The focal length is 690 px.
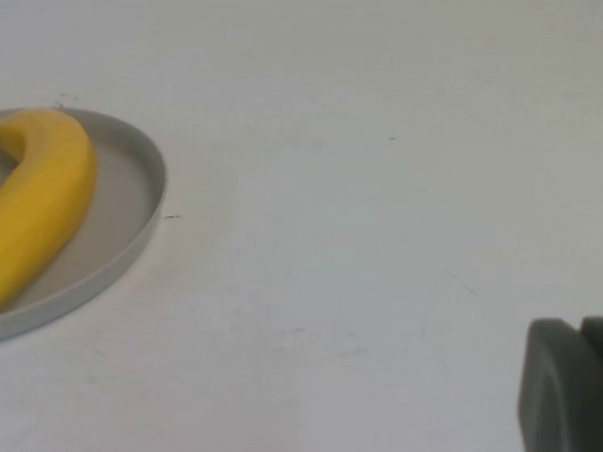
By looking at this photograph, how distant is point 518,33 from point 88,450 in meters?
0.46

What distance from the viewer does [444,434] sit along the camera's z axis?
259 mm

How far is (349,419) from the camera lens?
0.27 meters

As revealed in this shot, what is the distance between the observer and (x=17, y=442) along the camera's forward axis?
26.2cm

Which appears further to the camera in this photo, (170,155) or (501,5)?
(501,5)

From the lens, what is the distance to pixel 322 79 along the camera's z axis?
0.50 meters

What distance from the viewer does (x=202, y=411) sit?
270 millimetres

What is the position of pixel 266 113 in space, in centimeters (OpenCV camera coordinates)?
(-2.3, -7.5, 46.4)

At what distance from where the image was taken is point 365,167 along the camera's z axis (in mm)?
408

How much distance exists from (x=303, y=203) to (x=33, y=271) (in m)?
0.14

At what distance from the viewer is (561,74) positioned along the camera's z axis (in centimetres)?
49.9

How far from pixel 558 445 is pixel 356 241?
0.26 m

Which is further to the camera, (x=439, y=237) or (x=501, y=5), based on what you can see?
(x=501, y=5)

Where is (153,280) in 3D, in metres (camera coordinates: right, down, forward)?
(-0.071, 0.026, 0.333)

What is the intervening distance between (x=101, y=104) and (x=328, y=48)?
182 millimetres

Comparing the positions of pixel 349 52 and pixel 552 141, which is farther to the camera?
pixel 349 52

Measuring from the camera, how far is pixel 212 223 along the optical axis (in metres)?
0.37

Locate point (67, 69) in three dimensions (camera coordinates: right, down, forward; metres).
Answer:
(-0.175, -0.117, 0.527)

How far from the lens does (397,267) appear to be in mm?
335

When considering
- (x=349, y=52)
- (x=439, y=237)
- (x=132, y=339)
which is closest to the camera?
(x=132, y=339)

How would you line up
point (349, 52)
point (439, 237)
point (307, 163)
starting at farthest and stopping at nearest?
point (349, 52) > point (307, 163) > point (439, 237)

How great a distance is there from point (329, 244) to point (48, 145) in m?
0.15

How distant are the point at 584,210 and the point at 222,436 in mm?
229
